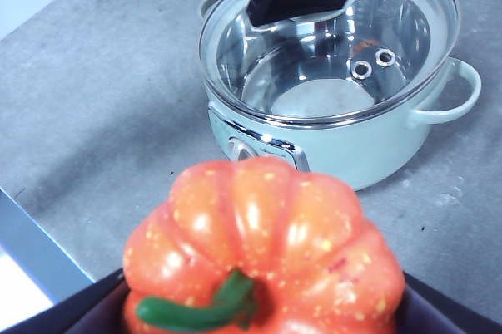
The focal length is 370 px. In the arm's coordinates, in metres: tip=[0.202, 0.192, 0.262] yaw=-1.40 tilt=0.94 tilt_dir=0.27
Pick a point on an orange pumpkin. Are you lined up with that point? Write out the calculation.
Orange pumpkin: at (262, 278)
Spot straight below the gripper: (260, 270)
Error right in the image ≈ 0.006 m
Error up in the image ≈ -0.018 m
Image right, in the arm's axes = (cos(yaw), sin(yaw)) = (cos(-1.40), sin(-1.40)) = (0.170, -0.985)
Image up, in the arm's axes = (-sin(yaw), cos(yaw)) = (0.985, 0.170)
Move = error right × image right + error up × image up = 0.006 × (0.170, -0.985) + (-0.018) × (0.985, 0.170) = (-0.017, -0.009) m
New position = tip + move = (0.202, 0.192) + (-0.017, -0.009) = (0.185, 0.183) m
Distance to move = √((-0.017)² + (-0.009)²) = 0.019 m
Lined up (within 0.02 m)? 0.019 < 0.02, so yes
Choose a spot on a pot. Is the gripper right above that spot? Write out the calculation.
Pot: at (337, 125)
Spot straight below the gripper: (260, 270)
Error right in the image ≈ 0.050 m
Error up in the image ≈ 0.168 m
Image right, in the arm's axes = (cos(yaw), sin(yaw)) = (cos(-1.40), sin(-1.40)) = (0.170, -0.985)
Image up, in the arm's axes = (-sin(yaw), cos(yaw)) = (0.985, 0.170)
Move = error right × image right + error up × image up = 0.050 × (0.170, -0.985) + 0.168 × (0.985, 0.170) = (0.174, -0.021) m
New position = tip + move = (0.202, 0.192) + (0.174, -0.021) = (0.376, 0.171) m
Distance to move = √(0.174² + (-0.021)²) = 0.175 m
Lined up (within 0.02 m)? 0.175 ≥ 0.02, so no
